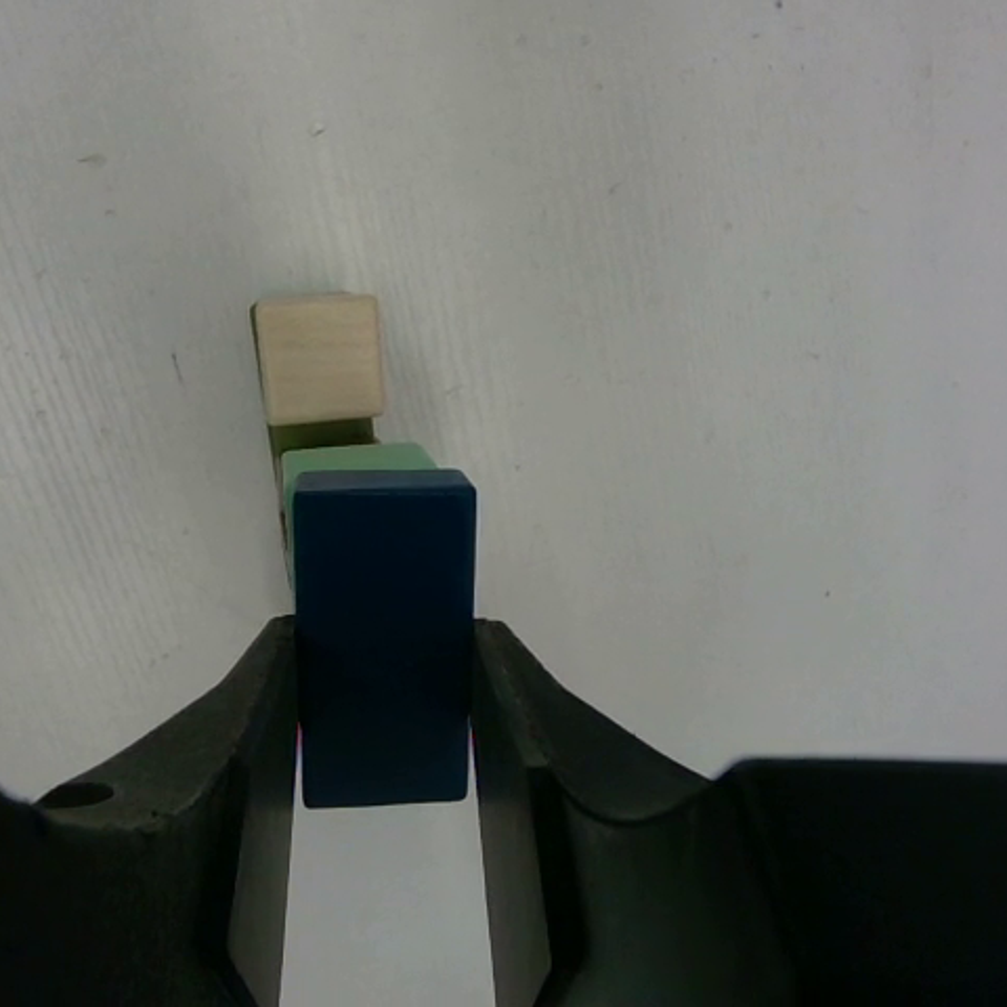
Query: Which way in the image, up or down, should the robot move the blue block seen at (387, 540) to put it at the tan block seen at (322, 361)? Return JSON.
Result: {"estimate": "up"}
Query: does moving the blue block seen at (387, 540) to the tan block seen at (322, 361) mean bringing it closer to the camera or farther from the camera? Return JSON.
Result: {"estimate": "farther"}
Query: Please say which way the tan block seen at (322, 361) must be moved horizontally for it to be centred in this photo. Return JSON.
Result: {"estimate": "right"}
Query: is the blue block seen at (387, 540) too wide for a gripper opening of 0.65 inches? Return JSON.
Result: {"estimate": true}
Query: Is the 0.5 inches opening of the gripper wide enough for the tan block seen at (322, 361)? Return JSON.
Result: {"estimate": false}
